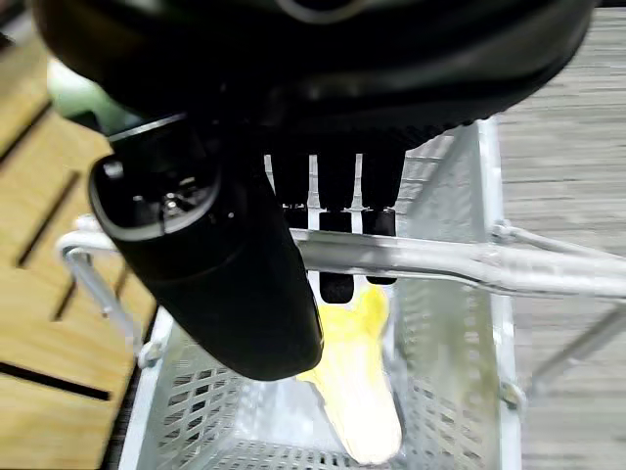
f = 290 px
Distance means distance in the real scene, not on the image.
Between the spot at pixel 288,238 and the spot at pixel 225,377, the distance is 29 centimetres.
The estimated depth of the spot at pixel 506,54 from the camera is 5 centimetres.
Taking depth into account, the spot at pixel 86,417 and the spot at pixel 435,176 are 64 centimetres apart.
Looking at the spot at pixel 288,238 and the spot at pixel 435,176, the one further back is the spot at pixel 435,176.
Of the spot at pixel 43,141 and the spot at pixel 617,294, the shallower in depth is the spot at pixel 617,294.
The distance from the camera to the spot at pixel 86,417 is 49 centimetres.
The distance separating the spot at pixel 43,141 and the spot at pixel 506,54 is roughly 61 centimetres.
